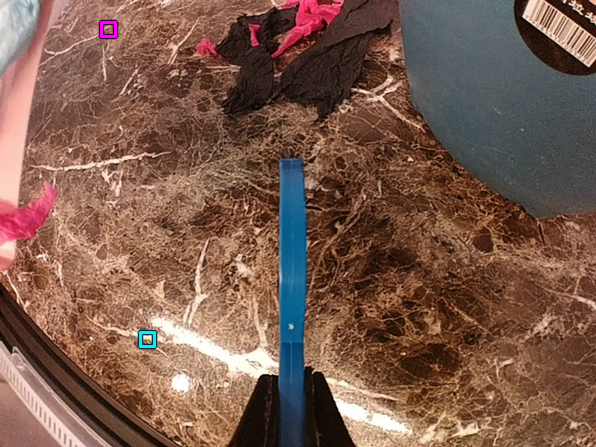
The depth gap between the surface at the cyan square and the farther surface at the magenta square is 5.1 inches.
